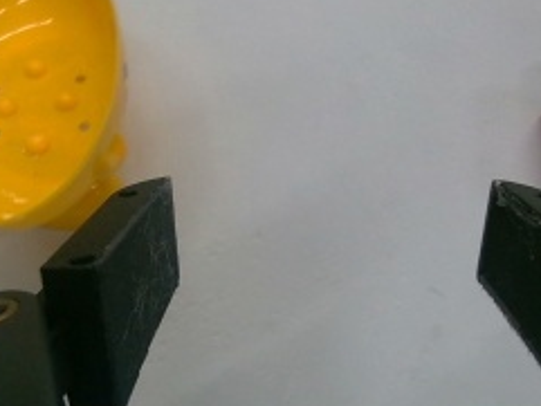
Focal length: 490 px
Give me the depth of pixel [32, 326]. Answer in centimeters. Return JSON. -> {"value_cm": 7.0}
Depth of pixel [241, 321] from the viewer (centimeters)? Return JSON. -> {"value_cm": 18.3}
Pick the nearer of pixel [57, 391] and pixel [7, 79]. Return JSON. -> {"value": "pixel [57, 391]"}
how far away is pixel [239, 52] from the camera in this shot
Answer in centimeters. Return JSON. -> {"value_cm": 24.8}
